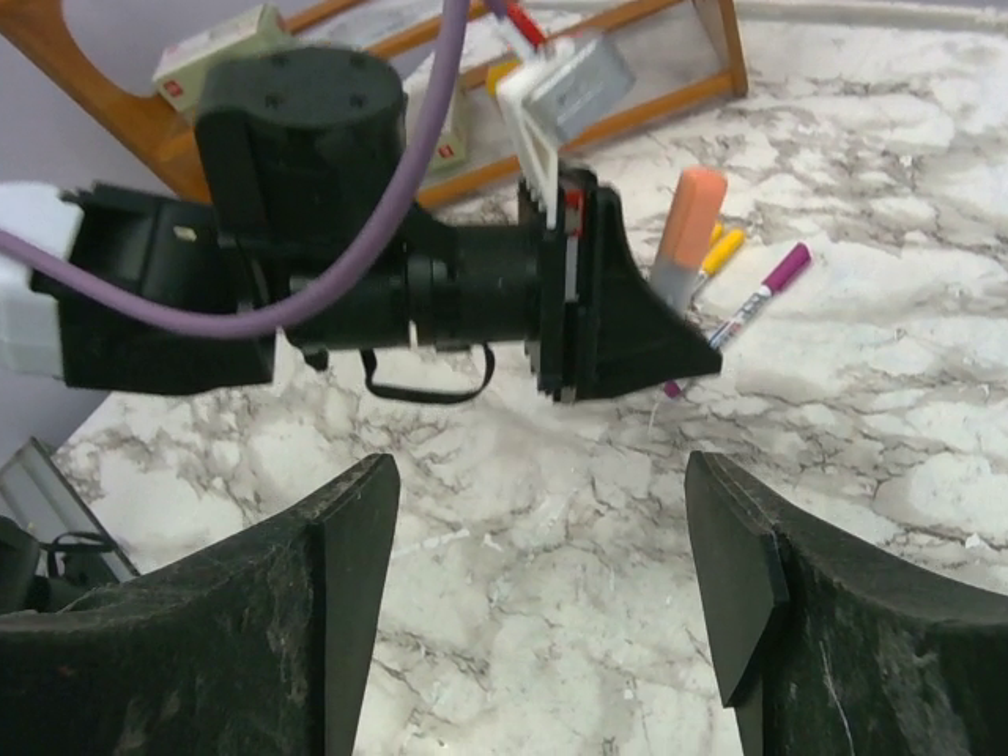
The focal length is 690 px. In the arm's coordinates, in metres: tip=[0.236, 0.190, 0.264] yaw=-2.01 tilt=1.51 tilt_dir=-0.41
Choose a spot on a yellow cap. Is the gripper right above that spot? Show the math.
Yellow cap: pixel (734, 237)
Going straight down, the gripper lands at: (734, 693)
Offset right in the picture ~ 0.047 m
Offset up in the picture ~ 0.299 m
Picture right, in the arm's axes = (cos(yaw), sin(yaw)) = (cos(-2.01), sin(-2.01)) = (-0.425, -0.905)
Picture up, in the arm's axes = (-sin(yaw), cos(yaw)) = (0.905, -0.425)
Move = offset right * picture right + offset up * picture up = 0.047 * (-0.425, -0.905) + 0.299 * (0.905, -0.425) = (0.251, -0.170) m
Target = tip + move = (0.236, 0.190) + (0.251, -0.170) = (0.487, 0.020) m
Distance to move = sqrt(0.251**2 + (-0.170)**2) = 0.303 m
Lined up (within 0.02 m)? 0.303 >= 0.02, so no
